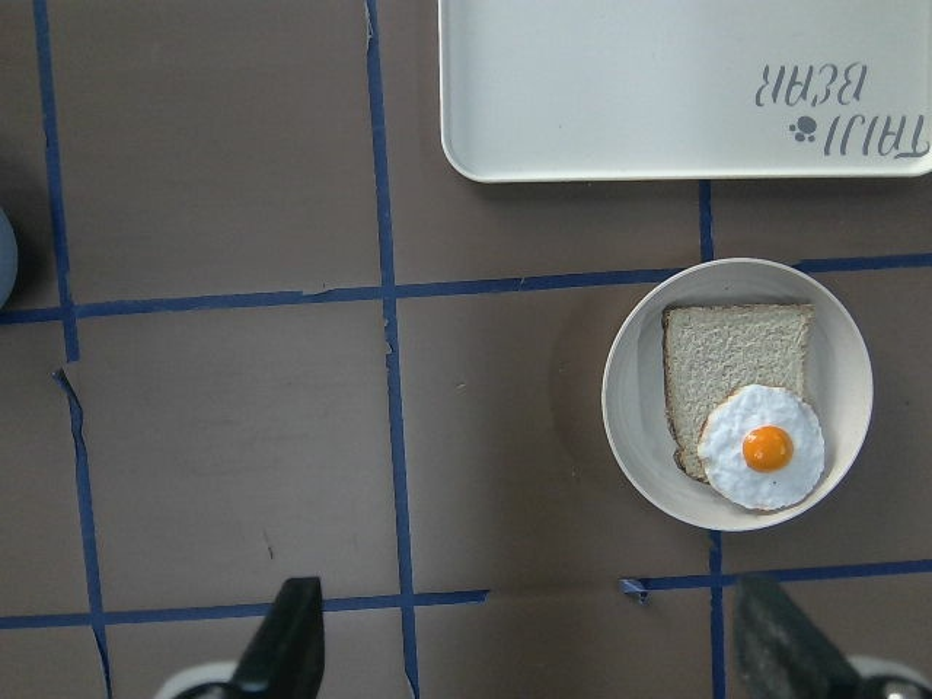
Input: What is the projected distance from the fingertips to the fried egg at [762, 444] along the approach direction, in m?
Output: 0.324
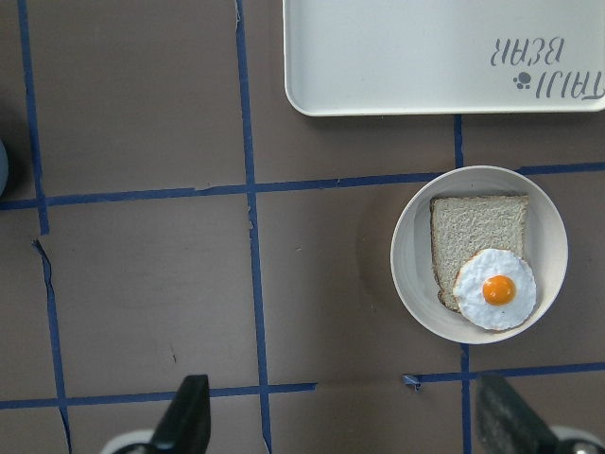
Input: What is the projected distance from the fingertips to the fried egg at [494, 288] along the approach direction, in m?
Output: 0.320
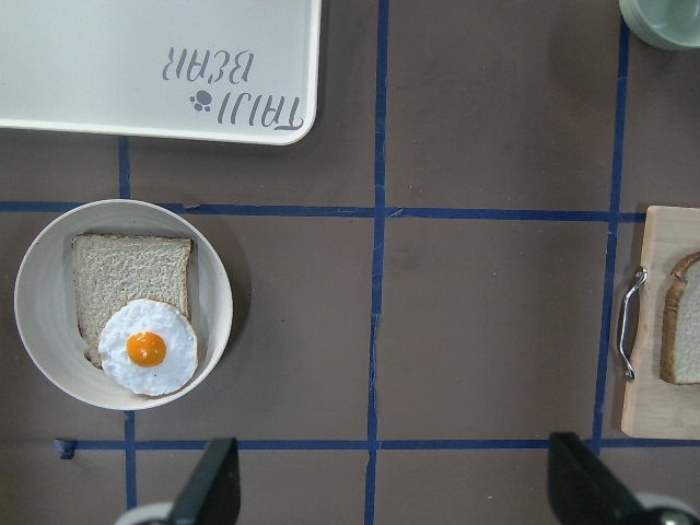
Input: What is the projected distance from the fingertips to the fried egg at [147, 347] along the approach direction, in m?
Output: 0.307
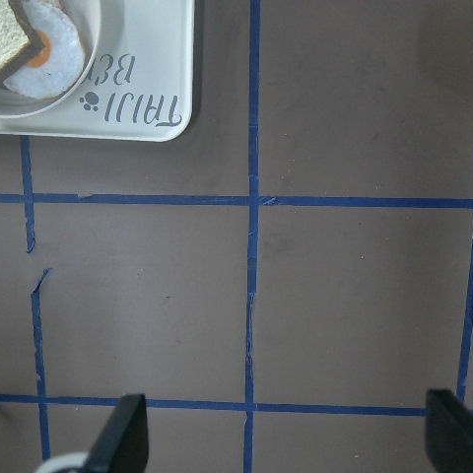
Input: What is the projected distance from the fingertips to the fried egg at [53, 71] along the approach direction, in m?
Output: 0.330
